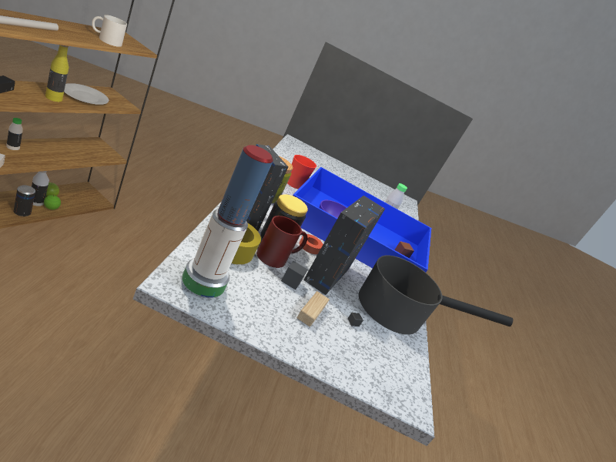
**Which is closer to where the photo was taken from, the point at <506, 400> or the can at <218, 247>?**
can at <218, 247>

**the cup at <300, 171> or the mug at <280, 242> nearer to camera**
mug

**Give the depth of the block at <313, 309> relative to the camera. (in millimetres) Leave out the unit.**
950

**From the camera's point of view, which is nearer: the point at <313, 175> or the point at <456, 302>?**
point at <456, 302>

